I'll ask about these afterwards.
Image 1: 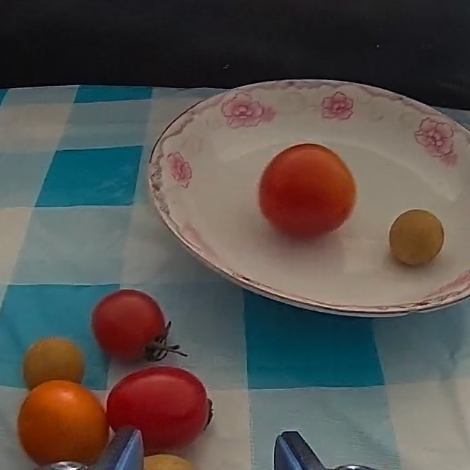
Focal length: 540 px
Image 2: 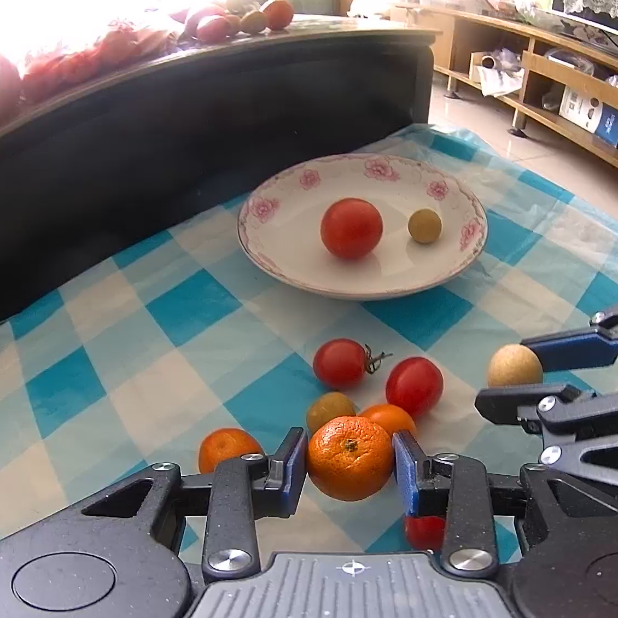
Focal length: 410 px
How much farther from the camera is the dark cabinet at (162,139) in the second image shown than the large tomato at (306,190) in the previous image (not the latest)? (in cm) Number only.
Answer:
4.8
